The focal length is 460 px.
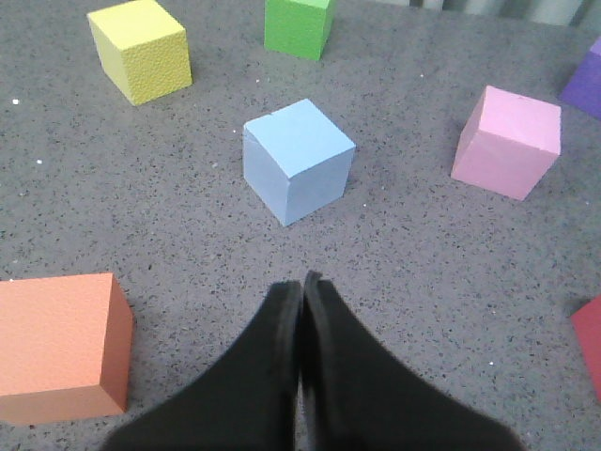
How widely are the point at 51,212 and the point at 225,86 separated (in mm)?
194

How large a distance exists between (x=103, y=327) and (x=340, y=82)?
1.083 ft

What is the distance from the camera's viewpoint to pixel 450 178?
402 mm

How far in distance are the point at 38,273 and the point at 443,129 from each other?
0.357m

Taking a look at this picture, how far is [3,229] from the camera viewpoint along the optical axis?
1.080 ft

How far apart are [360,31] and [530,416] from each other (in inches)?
16.29

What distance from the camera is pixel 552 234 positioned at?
37.7 centimetres

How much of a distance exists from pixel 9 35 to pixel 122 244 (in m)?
0.287

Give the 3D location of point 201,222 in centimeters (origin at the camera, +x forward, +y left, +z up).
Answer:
(35.0, 7.6, -1.3)

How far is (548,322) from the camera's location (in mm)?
329

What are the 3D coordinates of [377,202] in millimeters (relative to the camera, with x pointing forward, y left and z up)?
(379, -62, 2)

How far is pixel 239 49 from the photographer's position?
0.485 meters

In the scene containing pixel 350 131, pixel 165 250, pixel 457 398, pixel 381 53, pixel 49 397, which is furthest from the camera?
pixel 381 53

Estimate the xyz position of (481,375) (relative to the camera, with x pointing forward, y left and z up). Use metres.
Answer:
(0.301, -0.117, -0.111)

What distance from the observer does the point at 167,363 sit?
0.936 ft

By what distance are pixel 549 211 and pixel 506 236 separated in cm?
5.3

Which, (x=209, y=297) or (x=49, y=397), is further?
(x=209, y=297)

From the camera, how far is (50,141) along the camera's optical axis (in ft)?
1.254

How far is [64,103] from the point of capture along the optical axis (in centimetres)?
41.0

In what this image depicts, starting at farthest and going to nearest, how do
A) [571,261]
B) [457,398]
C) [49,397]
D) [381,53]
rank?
[381,53]
[571,261]
[457,398]
[49,397]

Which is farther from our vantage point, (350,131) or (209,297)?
(350,131)

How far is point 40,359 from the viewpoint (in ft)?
0.725

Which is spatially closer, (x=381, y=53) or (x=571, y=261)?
(x=571, y=261)
